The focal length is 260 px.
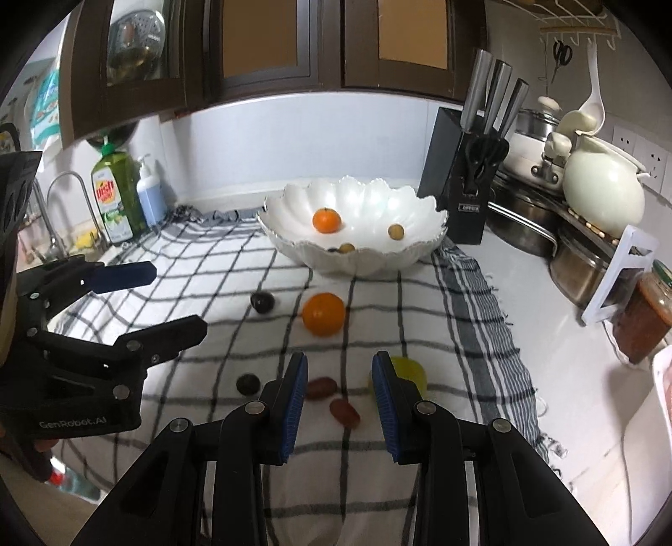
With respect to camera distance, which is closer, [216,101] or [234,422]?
[234,422]

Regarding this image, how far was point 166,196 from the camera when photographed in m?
0.507

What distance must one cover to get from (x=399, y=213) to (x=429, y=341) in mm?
267

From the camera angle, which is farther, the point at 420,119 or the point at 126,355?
the point at 420,119

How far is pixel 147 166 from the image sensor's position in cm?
41.2

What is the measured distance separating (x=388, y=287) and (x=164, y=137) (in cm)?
58.0

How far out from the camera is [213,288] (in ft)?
1.077

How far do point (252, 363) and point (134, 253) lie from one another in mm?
409

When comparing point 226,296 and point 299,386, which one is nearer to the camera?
point 299,386

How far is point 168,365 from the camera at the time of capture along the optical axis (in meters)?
0.227

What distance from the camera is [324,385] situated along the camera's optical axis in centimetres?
20.8

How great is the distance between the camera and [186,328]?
0.391 feet

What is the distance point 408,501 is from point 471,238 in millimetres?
414

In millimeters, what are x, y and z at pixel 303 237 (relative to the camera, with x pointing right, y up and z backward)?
(-59, 84, -411)

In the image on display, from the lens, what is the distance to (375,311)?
294 millimetres

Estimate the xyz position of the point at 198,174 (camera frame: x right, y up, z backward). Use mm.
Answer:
(-322, 261, -488)

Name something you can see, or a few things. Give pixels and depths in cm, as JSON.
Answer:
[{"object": "white scalloped bowl", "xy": [353, 235], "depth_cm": 41.9}, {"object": "yellow-green fruit", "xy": [410, 372], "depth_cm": 18.3}, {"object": "checked cloth", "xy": [210, 294], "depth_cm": 31.8}]

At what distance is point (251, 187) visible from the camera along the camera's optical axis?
519 millimetres
